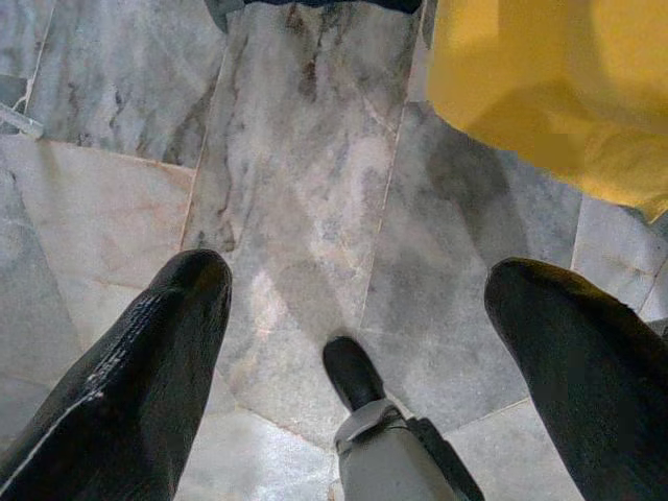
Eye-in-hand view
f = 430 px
point (337, 247) depth (from camera) ... 67.2 cm
measured depth of point (127, 212) ... 68.4 cm
lens-to-point (384, 144) distance ... 67.7 cm
distance from camera to point (37, 108) ... 69.7 cm
point (457, 269) depth ... 66.6 cm
point (451, 259) z-depth ... 66.7 cm
